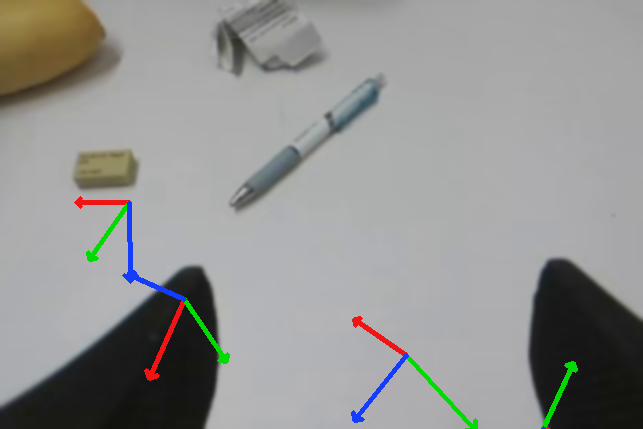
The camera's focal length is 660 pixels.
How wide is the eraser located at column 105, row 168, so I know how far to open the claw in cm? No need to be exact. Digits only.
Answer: 2
